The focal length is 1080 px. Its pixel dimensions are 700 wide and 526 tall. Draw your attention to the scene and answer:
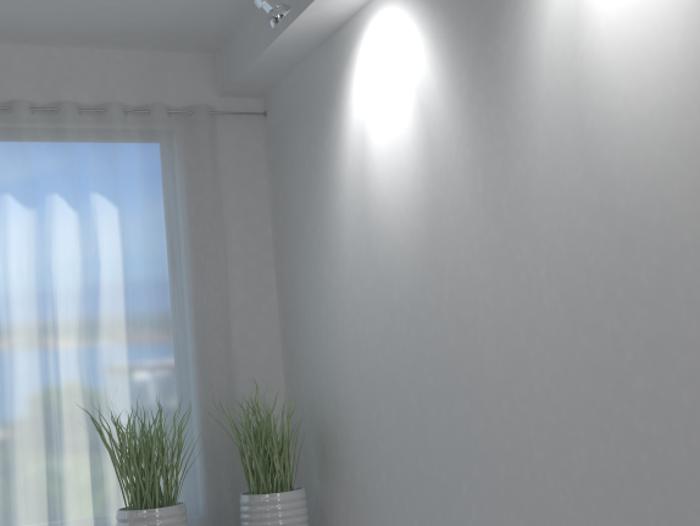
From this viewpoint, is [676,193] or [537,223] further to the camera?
[537,223]

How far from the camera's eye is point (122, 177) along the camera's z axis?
6.79 meters

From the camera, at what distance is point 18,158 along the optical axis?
259 inches

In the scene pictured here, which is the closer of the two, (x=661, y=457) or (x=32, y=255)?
(x=661, y=457)

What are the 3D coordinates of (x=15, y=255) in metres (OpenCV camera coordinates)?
(-2.00, -0.04, 6.52)

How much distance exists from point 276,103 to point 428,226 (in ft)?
7.48

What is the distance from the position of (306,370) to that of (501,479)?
233 centimetres

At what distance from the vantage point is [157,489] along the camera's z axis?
19.9 ft

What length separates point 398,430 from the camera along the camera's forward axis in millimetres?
5534

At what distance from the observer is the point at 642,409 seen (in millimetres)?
3713

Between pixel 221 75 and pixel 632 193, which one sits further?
pixel 221 75

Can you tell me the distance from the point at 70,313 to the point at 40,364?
1.15 feet

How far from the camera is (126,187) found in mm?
6806

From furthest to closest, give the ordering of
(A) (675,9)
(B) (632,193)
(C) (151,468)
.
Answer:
1. (C) (151,468)
2. (B) (632,193)
3. (A) (675,9)

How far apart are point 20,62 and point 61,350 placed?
1.81m

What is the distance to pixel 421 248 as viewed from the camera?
522 centimetres

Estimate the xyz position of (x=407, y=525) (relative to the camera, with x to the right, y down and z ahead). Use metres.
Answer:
(0.29, 1.32, 5.47)

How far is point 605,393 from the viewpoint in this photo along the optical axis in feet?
12.8

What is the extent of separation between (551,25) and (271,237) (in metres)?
3.45

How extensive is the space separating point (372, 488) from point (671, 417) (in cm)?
257

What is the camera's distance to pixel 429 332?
16.9 ft

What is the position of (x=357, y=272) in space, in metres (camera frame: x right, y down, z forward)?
(0.04, 0.05, 5.93)

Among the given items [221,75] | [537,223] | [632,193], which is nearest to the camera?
[632,193]
